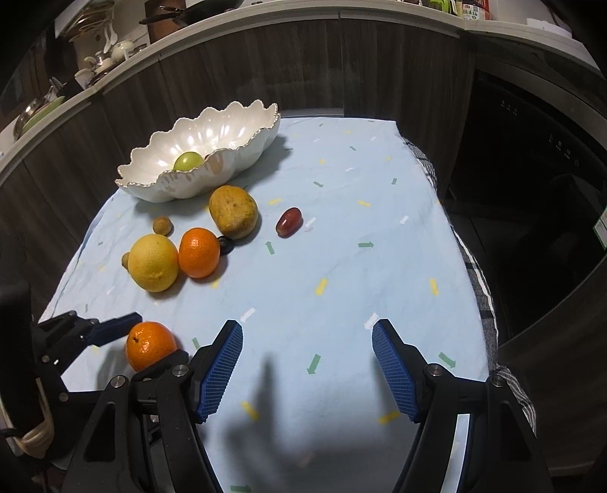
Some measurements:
camera to pixel x=150, y=160 distance pls

0.333 m

Report the depth value at pixel x=139, y=186.

0.219 m

In terms of depth, which comes first from the camera: pixel x=160, y=85 or pixel x=302, y=186?

Pixel x=302, y=186

How far does pixel x=150, y=160 sit from pixel x=302, y=186?

0.307 m

If you measured straight from pixel x=168, y=203 to pixel x=139, y=186 with a ruler, what would you get?

0.074 m

Give me the range from the camera to pixel x=252, y=354.

0.158 m

